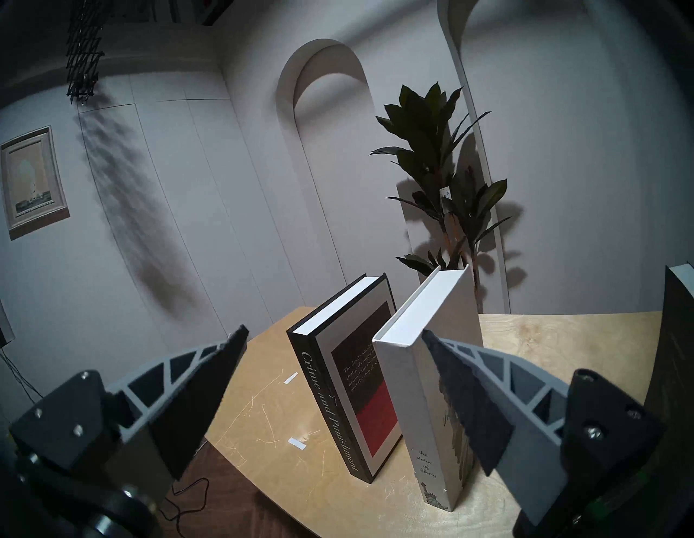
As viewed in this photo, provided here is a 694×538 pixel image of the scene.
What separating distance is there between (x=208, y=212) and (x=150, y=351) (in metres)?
1.036

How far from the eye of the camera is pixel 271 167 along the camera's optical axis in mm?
2124

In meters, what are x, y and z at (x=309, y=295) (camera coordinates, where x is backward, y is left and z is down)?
(-2.496, 0.291, 0.271)

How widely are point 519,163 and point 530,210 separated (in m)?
0.268

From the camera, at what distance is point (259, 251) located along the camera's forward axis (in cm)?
221.6

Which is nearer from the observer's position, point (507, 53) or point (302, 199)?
point (507, 53)

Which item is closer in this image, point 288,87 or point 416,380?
point 416,380

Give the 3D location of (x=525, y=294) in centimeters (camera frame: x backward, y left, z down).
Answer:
(-153.9, -115.9, 17.4)

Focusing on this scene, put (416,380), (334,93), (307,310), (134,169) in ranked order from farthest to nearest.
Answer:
1. (334,93)
2. (134,169)
3. (307,310)
4. (416,380)

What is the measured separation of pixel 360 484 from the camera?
0.354m

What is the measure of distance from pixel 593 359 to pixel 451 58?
1.414m

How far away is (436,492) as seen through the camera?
0.893ft

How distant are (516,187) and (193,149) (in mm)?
2156

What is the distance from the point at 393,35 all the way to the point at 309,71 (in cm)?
79.6

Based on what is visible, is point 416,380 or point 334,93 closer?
point 416,380

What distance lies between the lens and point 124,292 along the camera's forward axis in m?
1.457

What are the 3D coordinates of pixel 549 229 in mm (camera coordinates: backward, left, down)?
(-1329, -1167, -210)

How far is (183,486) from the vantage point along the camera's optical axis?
119.0cm

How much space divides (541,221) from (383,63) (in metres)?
1.243

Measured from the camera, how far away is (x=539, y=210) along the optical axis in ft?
4.363

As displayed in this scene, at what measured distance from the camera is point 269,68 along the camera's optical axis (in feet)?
5.775

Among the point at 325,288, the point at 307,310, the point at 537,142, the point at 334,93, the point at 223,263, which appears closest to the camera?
the point at 307,310

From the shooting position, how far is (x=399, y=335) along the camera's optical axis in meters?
0.226
